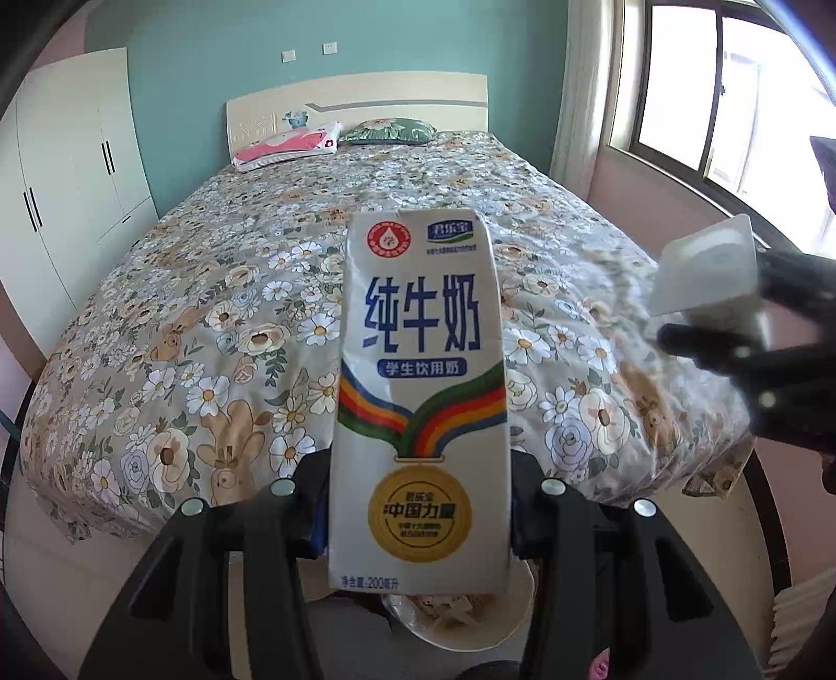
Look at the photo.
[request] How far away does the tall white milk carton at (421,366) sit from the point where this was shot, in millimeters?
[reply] 86 mm.
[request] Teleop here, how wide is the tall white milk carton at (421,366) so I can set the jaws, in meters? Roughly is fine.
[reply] 0.04 m.
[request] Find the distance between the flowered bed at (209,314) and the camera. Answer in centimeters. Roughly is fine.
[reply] 52 cm.
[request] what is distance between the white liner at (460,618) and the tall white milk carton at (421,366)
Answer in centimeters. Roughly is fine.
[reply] 75 cm.
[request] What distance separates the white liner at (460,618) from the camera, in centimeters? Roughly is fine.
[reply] 53 cm.
